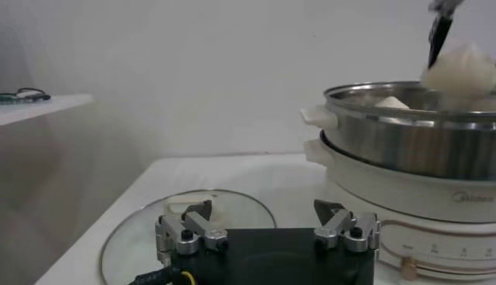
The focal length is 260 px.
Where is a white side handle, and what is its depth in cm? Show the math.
Pixel: (318, 116)
Edges: (301, 117), (336, 117)
Span in the image = 336 - 301 = 35 px
Actual span ≈ 5.0 cm
Distance = focal length · actual span / span in the image = 260 · 5.0 / 35 = 37.1 cm
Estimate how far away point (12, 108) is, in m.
0.481
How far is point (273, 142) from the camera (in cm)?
75.4
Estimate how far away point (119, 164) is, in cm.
78.8
